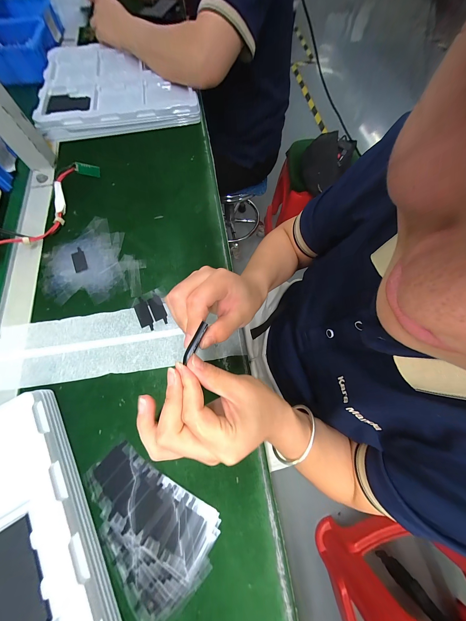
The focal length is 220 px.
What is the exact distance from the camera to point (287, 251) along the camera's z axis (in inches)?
13.69

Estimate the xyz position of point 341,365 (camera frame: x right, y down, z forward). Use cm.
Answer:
(12.6, 6.4, 25.3)

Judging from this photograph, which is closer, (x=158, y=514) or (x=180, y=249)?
(x=158, y=514)

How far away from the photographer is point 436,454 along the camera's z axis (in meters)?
0.17

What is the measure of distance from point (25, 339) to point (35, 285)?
8.5cm

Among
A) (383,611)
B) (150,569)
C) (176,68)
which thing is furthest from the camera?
(383,611)

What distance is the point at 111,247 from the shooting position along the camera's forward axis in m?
0.35

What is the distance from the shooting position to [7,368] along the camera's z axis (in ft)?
0.95

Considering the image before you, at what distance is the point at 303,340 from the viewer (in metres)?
0.33

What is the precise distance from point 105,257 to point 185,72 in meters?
0.42

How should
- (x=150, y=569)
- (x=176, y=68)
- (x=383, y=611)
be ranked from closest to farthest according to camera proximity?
(x=150, y=569) < (x=176, y=68) < (x=383, y=611)

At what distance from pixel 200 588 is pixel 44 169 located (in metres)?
0.65

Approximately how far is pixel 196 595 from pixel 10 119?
656mm

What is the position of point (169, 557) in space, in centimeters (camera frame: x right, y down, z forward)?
(-6.5, 25.1, 22.0)

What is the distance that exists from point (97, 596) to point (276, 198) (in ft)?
4.07

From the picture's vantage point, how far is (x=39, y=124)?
1.337 feet

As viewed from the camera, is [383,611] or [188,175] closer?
[188,175]

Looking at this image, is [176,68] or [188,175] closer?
[188,175]

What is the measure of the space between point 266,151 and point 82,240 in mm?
651

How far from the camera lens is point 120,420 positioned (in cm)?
26.7

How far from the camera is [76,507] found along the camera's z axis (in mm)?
225

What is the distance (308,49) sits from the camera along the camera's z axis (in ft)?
5.36

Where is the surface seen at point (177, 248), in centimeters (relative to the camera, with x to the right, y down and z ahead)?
(-8.9, -10.1, 35.1)
